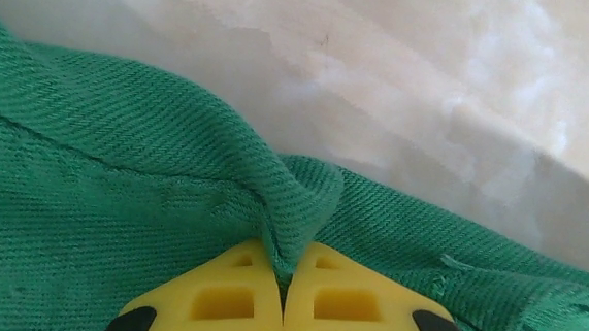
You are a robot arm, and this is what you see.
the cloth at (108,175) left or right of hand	Left
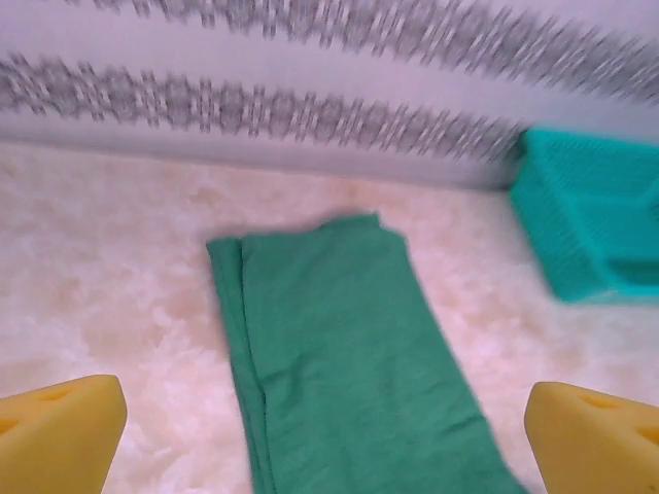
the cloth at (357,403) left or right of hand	Right
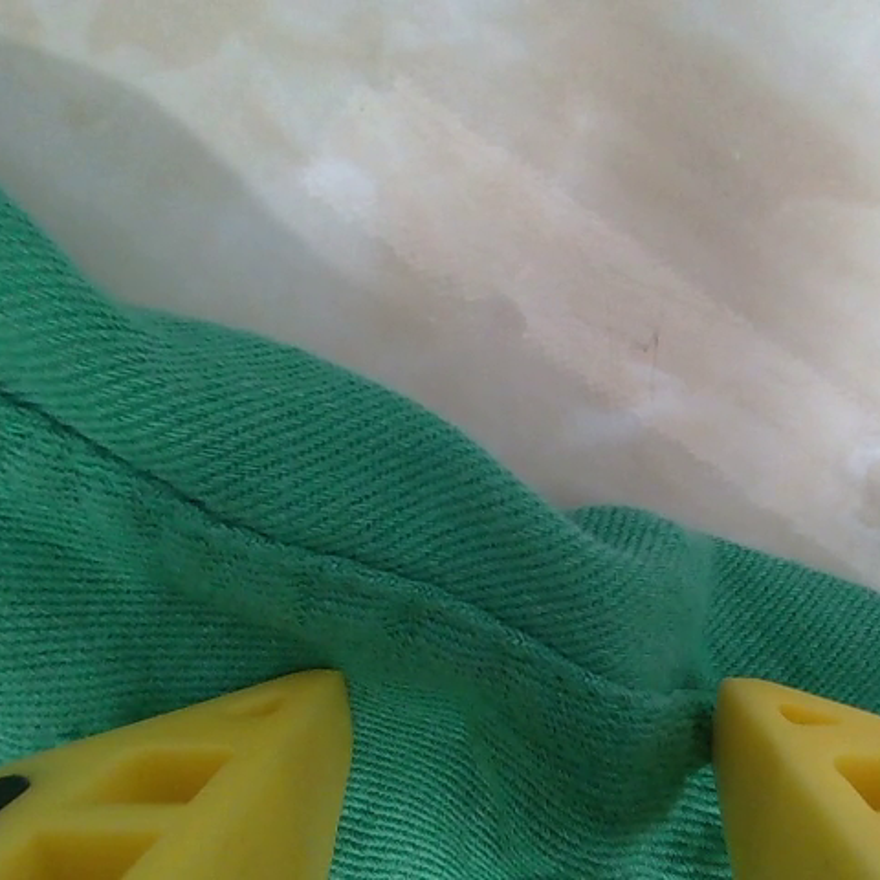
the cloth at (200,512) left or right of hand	Left
